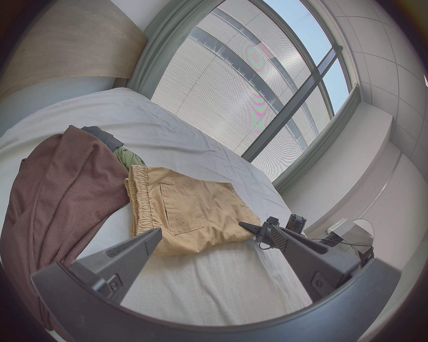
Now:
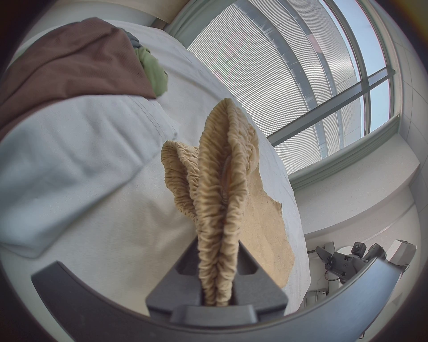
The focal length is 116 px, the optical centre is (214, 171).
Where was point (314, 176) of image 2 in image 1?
[300, 168]
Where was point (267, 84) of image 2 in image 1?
[232, 102]
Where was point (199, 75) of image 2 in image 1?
[170, 123]
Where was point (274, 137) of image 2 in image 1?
[252, 146]
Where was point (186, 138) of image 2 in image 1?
hidden
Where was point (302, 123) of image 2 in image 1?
[274, 126]
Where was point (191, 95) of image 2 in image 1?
[168, 154]
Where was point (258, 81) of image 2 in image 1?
[223, 102]
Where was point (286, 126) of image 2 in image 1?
[260, 133]
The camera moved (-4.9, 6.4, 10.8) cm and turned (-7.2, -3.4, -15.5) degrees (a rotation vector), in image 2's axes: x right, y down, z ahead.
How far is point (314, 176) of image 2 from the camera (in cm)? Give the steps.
Same point in image 1: (300, 168)
Lens distortion: too large to triangulate
Estimated depth ≈ 148.0 cm
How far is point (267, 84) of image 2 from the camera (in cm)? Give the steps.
Same point in image 1: (232, 102)
Lens distortion: too large to triangulate
Estimated depth ≈ 89.9 cm
